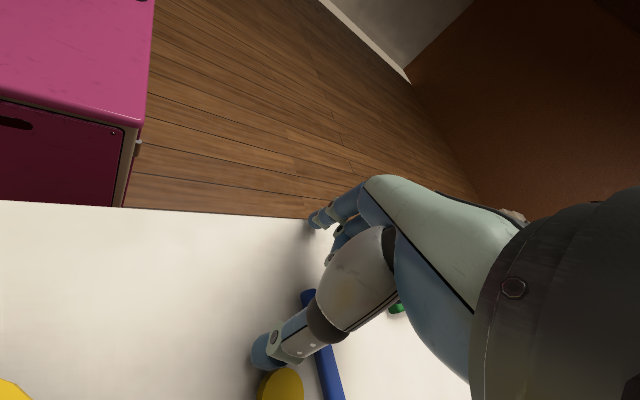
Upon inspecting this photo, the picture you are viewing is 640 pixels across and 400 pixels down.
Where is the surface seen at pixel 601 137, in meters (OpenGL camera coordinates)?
(4.261, 0.946, -3.556)

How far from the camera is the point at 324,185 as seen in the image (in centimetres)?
152.0

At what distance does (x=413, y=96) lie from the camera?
17.481ft

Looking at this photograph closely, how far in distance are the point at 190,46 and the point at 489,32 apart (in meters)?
6.04

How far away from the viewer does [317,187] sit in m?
1.46

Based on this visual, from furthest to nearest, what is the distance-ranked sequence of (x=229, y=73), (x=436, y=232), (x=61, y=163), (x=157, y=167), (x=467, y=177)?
(x=467, y=177) > (x=229, y=73) > (x=157, y=167) > (x=61, y=163) > (x=436, y=232)

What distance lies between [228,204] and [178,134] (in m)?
0.37

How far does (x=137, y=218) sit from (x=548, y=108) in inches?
229.28

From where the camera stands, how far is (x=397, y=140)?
2.98m

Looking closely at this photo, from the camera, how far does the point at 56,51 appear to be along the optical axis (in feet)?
0.84

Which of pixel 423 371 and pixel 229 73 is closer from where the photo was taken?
pixel 423 371

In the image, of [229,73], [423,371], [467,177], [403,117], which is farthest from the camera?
[467,177]

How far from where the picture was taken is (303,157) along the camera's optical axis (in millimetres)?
1518

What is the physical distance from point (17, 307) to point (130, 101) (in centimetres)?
28.3

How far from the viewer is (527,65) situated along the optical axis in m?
4.30

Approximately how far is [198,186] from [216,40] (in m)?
1.13

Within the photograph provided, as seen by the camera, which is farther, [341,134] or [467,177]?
[467,177]

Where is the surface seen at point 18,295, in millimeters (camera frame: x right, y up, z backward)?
(-105, -33, -82)

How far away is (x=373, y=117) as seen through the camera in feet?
9.21

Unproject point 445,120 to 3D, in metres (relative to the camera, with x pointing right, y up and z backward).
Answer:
(2.822, 1.787, -5.281)

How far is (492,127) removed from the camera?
15.106ft

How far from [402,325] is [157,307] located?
0.19 meters

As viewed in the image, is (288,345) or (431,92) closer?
(288,345)
